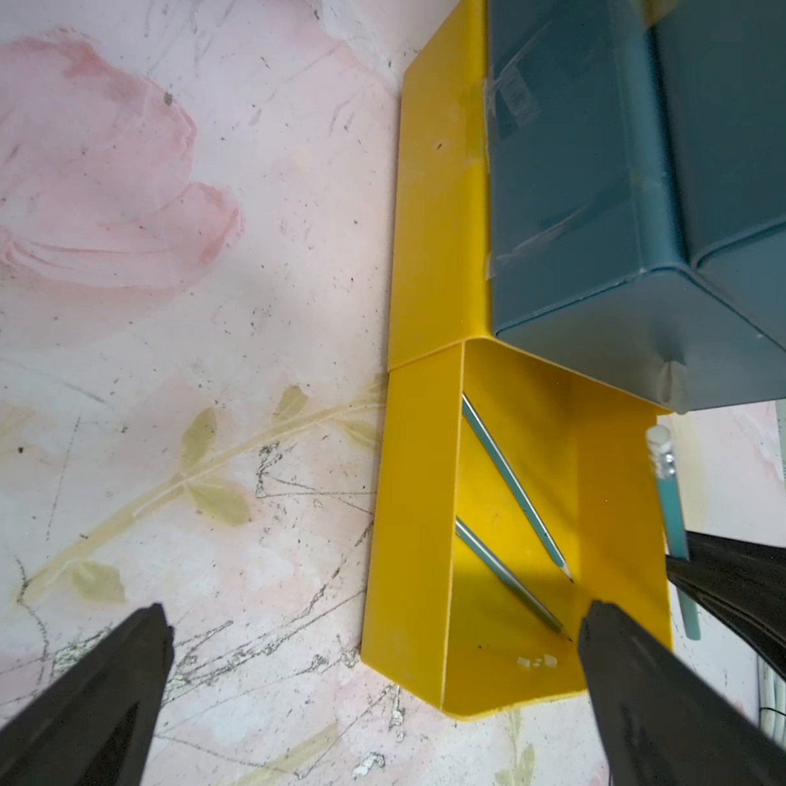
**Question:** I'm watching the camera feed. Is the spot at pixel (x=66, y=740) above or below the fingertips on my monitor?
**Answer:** Below

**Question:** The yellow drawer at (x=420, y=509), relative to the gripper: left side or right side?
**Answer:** Right

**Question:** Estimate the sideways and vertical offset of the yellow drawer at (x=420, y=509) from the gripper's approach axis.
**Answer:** Right by 2.0 cm; down by 4.9 cm

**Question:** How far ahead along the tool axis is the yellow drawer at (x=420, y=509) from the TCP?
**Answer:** 9.0 cm

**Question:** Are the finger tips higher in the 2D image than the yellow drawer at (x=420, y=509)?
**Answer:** No

